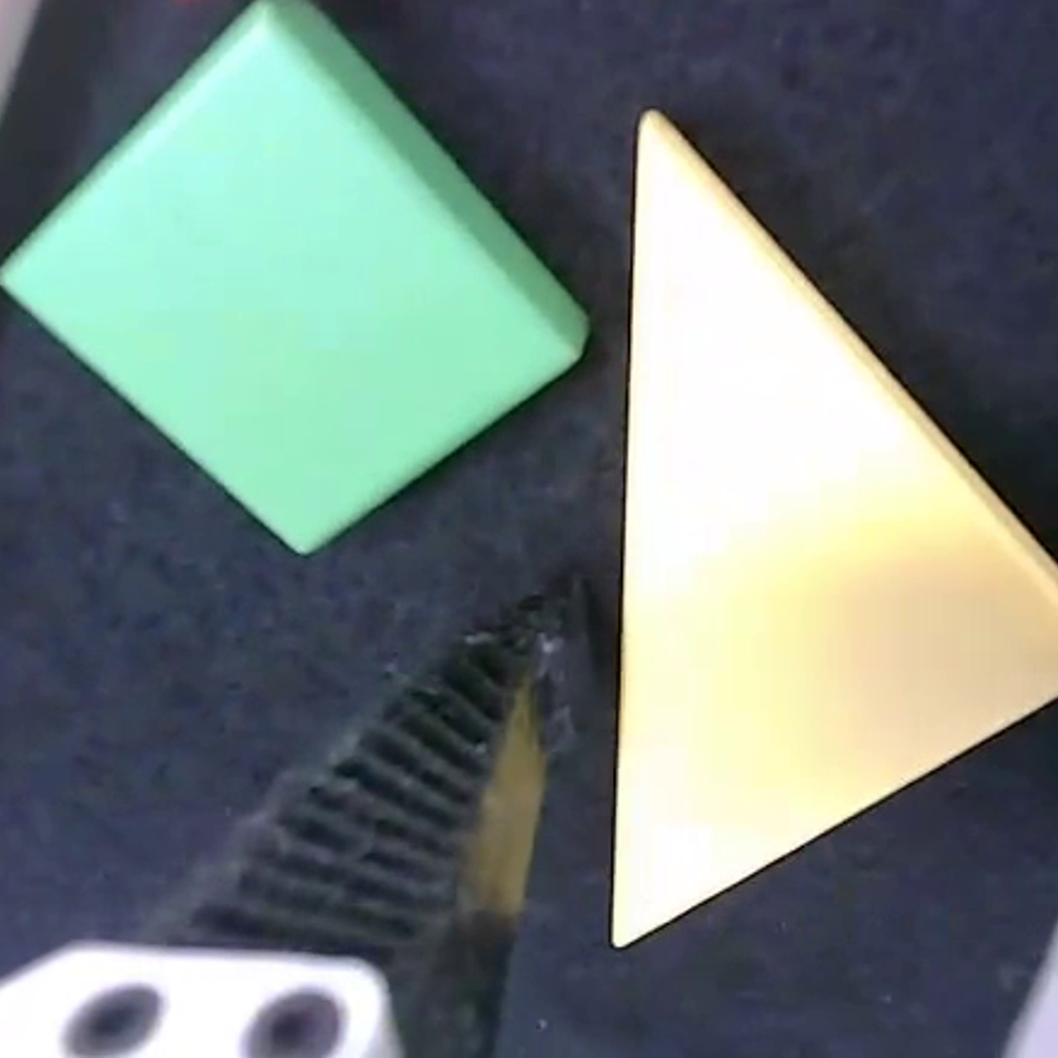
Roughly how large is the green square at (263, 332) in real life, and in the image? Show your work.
Real size ≈ 3.6 cm
Edge pixels: (164, 432), (442, 153)
Size in the image = √((442 − 164)² + (432 − 153)²) = 394 px
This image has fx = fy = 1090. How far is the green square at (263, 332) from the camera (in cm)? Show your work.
Distance from the camera = focal length × real size ÷ size in the image = 1090 × 3.6 ÷ 394 = 10.0 cm
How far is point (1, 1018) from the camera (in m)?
0.071
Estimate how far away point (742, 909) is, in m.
0.139
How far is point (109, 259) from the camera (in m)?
0.092
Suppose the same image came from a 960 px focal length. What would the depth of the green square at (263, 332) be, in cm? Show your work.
Distance from the camera = focal length × real size ÷ size in the image = 960 × 3.6 ÷ 394 = 8.8 cm
